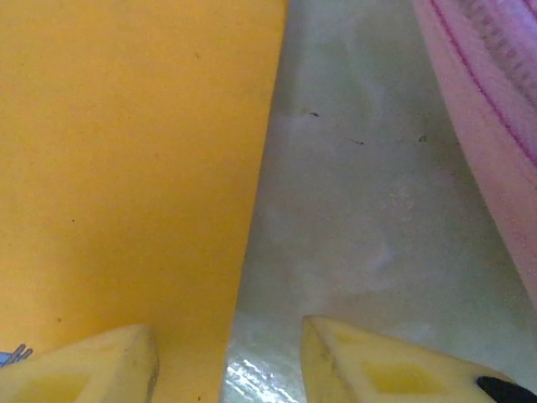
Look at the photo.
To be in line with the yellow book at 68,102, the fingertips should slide 31 millimetres to the left.
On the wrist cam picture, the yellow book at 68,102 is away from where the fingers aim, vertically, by 50 millimetres up.
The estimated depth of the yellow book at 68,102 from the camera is 82 millimetres.
